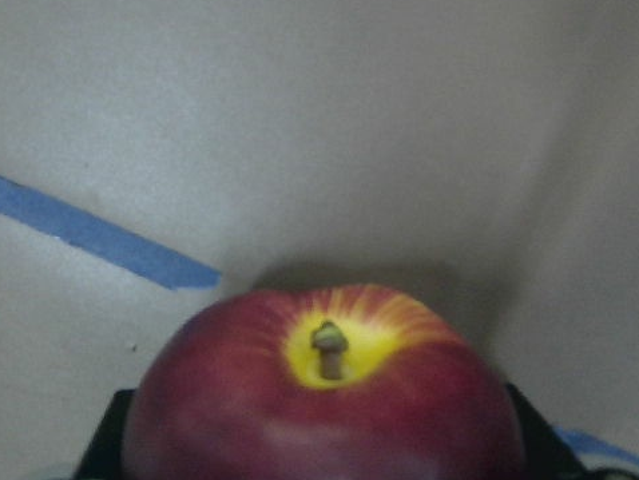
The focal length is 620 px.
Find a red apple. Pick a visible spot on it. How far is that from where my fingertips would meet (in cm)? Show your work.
Where the fingertips would meet: at (311, 407), depth ≈ 16.0 cm
Red apple: at (330, 396), depth ≈ 11.0 cm
Forward = object depth − fingertip depth = 11.0 − 16.0 = -5.0 cm
Right of the fingertips ≈ 0.0 cm
Down from the fingertips ≈ -2.0 cm
Total distance = √(forward² + right² + down²) = √((-5.0)² + 0.0² + (-2.0)²) = 5.4 cm
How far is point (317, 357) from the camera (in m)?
0.121
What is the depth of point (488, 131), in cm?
13.0
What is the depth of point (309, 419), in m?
0.106
